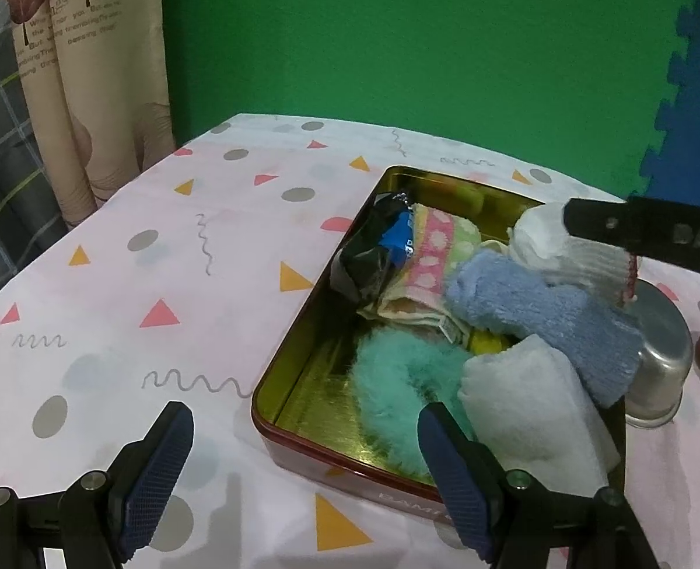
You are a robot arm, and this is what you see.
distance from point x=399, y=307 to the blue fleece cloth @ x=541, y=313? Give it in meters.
0.081m

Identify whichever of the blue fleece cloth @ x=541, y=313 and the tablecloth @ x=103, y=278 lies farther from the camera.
the tablecloth

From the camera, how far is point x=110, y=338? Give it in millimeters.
208mm

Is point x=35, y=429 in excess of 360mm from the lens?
no

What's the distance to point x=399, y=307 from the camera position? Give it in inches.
8.0in

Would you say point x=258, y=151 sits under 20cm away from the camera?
no

